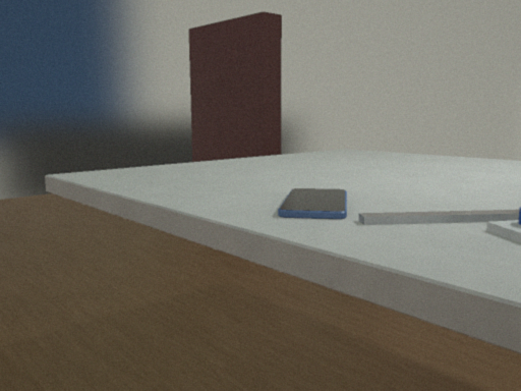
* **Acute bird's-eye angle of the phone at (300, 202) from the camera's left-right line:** 80 deg
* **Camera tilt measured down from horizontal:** 10 deg
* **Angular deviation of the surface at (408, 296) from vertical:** 0 deg
